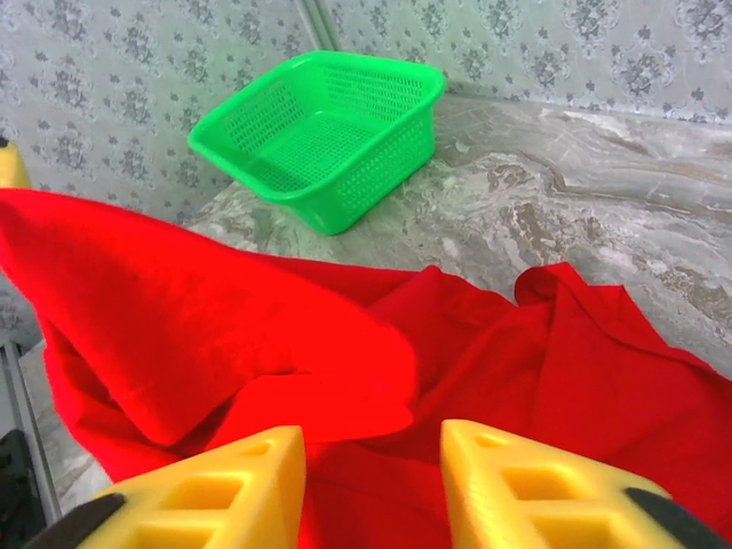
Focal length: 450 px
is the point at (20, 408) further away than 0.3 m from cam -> yep
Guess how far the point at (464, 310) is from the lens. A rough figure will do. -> The estimated depth of the point at (464, 310) from the camera is 35 cm.
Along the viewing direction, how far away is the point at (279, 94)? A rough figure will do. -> The point at (279, 94) lies at roughly 75 cm from the camera.
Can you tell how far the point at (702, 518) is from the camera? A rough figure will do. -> The camera is separated from the point at (702, 518) by 22 cm.
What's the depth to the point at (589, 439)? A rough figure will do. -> In camera coordinates, the point at (589, 439) has a depth of 26 cm.
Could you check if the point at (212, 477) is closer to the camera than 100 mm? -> yep
